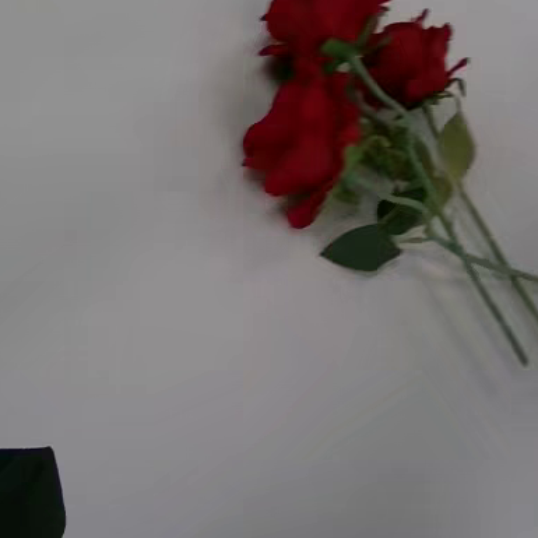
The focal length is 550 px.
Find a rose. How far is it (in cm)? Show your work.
Location: (411, 62)
Edge pixels: (397, 23), (432, 94)
Size in pixels = sqrt((432 - 397)^2 + (94 - 23)^2) = 79 px
True size ≈ 5.9 cm
Depth = focal length * true size / size in pixels = 550 * 5.9 / 79 = 41.1 cm
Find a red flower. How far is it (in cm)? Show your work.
Location: (303, 140)
Edge pixels: (270, 193), (339, 73)
Size in pixels = sqrt((339 - 270)^2 + (193 - 73)^2) = 138 px
True size ≈ 8.5 cm
Depth = focal length * true size / size in pixels = 550 * 8.5 / 138 = 33.9 cm
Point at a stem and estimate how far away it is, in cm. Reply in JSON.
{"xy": [352, 62], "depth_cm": 37.5}
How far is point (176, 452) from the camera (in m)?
0.274
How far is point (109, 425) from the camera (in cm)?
26.5
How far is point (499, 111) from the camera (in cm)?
52.3
